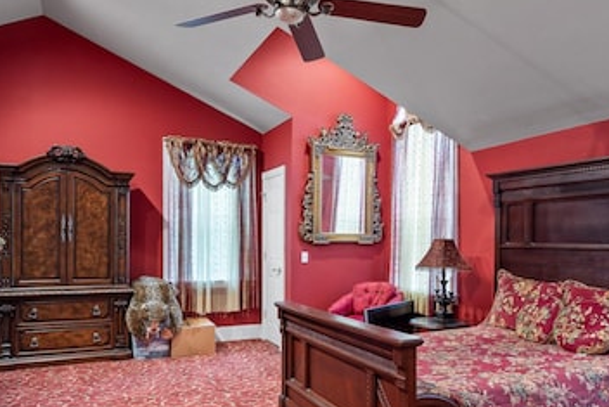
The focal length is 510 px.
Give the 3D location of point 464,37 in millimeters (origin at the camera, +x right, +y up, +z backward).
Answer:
(1088, 1104, -3409)

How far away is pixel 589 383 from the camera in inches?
102

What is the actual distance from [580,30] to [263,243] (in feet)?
14.8

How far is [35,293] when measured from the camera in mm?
5249

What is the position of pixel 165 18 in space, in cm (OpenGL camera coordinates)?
(-125, 168, -496)

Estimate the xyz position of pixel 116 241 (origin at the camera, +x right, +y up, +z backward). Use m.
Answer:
(-1.95, -0.43, -5.56)

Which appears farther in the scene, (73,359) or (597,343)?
(73,359)

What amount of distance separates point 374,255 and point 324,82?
2.10m

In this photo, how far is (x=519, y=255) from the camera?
4086 mm

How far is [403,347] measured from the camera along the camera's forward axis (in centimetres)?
213

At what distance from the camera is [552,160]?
12.9 feet

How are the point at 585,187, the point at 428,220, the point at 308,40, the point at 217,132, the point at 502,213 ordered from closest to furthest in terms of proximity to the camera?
the point at 308,40
the point at 585,187
the point at 502,213
the point at 428,220
the point at 217,132

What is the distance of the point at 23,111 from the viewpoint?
19.5 feet

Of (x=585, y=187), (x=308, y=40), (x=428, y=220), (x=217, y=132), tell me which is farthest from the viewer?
(x=217, y=132)

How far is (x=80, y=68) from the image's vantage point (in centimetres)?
620

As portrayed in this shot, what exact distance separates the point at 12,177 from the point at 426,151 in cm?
419

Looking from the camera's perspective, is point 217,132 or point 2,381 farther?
point 217,132

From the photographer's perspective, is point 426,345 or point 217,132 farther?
point 217,132

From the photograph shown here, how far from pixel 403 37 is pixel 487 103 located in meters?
0.91

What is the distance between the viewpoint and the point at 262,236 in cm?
662

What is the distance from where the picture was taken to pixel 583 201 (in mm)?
3566

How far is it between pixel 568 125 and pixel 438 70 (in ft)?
3.60

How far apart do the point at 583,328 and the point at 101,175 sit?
4.76 m
